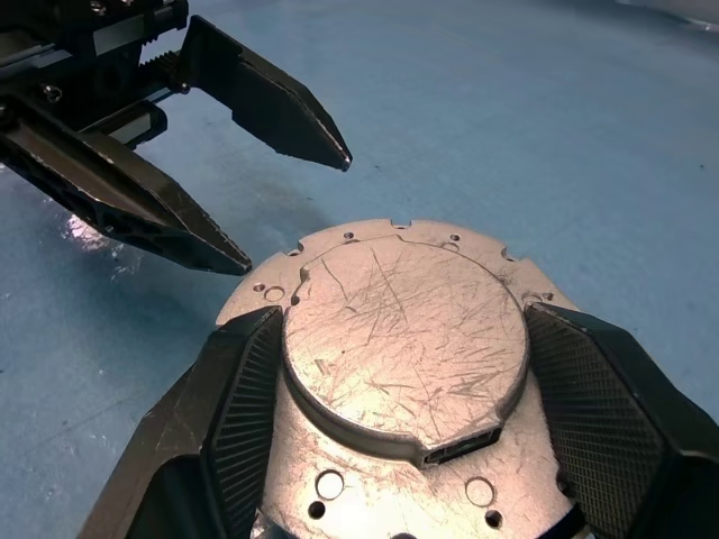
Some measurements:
camera depth of point (591, 436) (centimetres): 7.5
foreground pick, point (64, 259) vs point (511, 376): point (511, 376)
measured depth of point (98, 426) (centimetres): 13.7
Euclidean point (98, 426)–point (430, 273) (centimetres): 11.3
greater camera distance (point (430, 273), point (340, 151)): point (340, 151)
point (394, 152) to point (340, 151) dist (centimetres): 10.2
